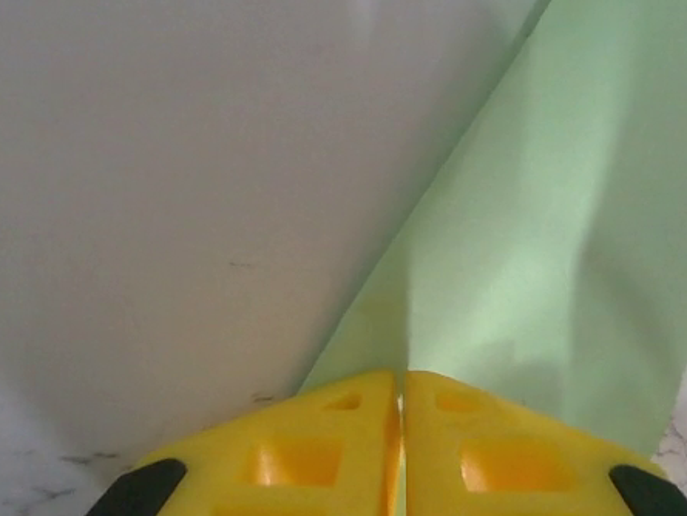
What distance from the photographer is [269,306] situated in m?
0.079

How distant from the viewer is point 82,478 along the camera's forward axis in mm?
73

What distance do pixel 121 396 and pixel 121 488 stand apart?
1.3 cm

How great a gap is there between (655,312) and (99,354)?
0.112 m

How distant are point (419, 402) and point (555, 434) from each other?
17mm

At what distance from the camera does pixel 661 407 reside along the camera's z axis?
141 mm

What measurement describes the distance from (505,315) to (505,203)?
2.0 centimetres

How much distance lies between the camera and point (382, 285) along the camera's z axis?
0.286 ft

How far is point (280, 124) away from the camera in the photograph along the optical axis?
73 mm

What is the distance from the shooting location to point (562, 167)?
0.100 m

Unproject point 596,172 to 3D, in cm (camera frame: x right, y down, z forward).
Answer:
(4.6, -1.5, 10.5)

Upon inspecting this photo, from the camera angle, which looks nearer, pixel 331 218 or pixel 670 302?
pixel 331 218

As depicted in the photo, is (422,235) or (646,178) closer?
(422,235)

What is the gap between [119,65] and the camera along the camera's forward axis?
0.062 meters

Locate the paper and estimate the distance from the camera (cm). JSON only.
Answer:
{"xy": [610, 153], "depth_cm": 10.6}

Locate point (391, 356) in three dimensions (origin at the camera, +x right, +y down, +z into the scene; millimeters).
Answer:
(7, 15, 92)

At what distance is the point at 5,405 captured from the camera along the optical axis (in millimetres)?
67

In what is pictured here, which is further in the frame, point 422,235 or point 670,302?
point 670,302
